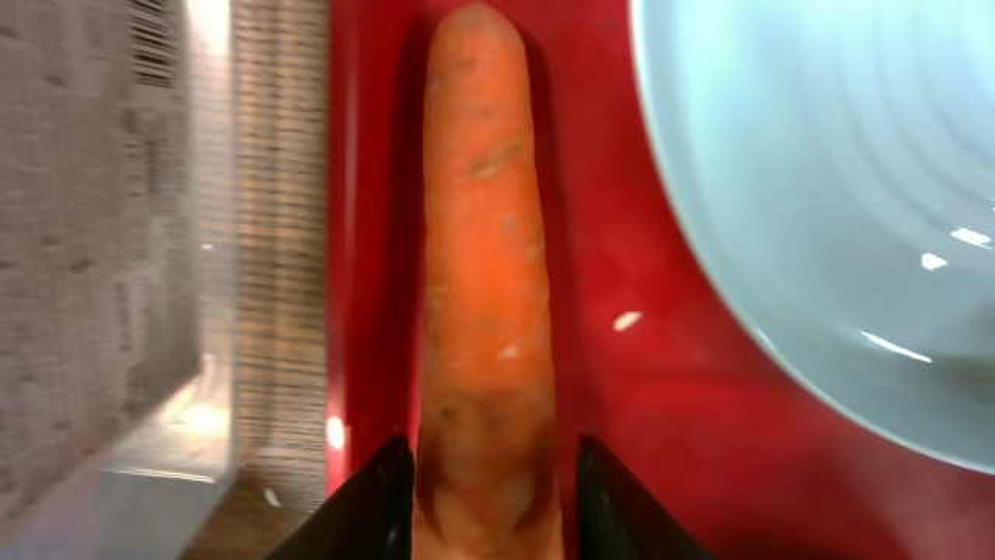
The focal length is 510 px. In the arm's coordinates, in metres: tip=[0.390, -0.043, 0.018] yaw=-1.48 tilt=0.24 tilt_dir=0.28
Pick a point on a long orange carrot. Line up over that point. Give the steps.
Long orange carrot: pixel (485, 487)
Spot straight below the gripper: (493, 459)
Offset right in the picture ≈ 0.000 m
Offset up in the picture ≈ 0.006 m, after correcting for the viewing angle (in raw pixels, the point is below the landing spot)
Picture right, in the arm's axes = (cos(yaw), sin(yaw)) = (cos(-1.48), sin(-1.48)) = (0.091, -0.996)
Picture up, in the arm's axes = (-sin(yaw), cos(yaw)) = (0.996, 0.091)
Move = offset right × picture right + offset up × picture up = 0.000 × (0.091, -0.996) + 0.006 × (0.996, 0.091) = (0.006, 0.001) m
New position = tip + move = (0.390, -0.043) + (0.006, 0.001) = (0.396, -0.042) m
Length of the move = √(0.006² + 0.001²) = 0.006 m
Lined up already (within 0.02 m)? 0.006 < 0.02, so yes
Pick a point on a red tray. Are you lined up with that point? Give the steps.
Red tray: pixel (785, 487)
Spot straight below the gripper: (493, 459)
Offset right in the picture ≈ 0.069 m
Offset up in the picture ≈ -0.020 m
Picture right, in the arm's axes = (cos(yaw), sin(yaw)) = (cos(-1.48), sin(-1.48)) = (0.091, -0.996)
Picture up, in the arm's axes = (-sin(yaw), cos(yaw)) = (0.996, 0.091)
Move = offset right × picture right + offset up × picture up = 0.069 × (0.091, -0.996) + (-0.020) × (0.996, 0.091) = (-0.014, -0.071) m
New position = tip + move = (0.390, -0.043) + (-0.014, -0.071) = (0.376, -0.114) m
Length of the move = √((-0.014)² + (-0.071)²) = 0.072 m
Lined up (within 0.02 m)? 0.072 ≥ 0.02, so no
